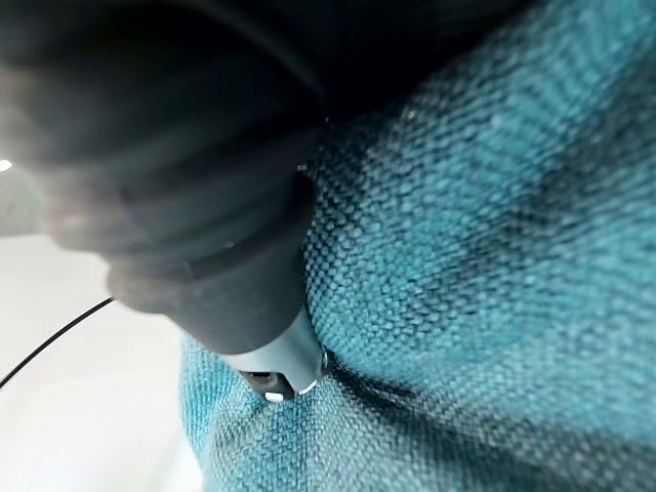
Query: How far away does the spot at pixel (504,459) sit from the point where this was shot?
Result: ~6.9 cm
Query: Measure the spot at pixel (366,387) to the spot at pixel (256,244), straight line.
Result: ~5.4 cm
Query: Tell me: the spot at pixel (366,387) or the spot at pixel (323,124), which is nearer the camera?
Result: The spot at pixel (323,124)
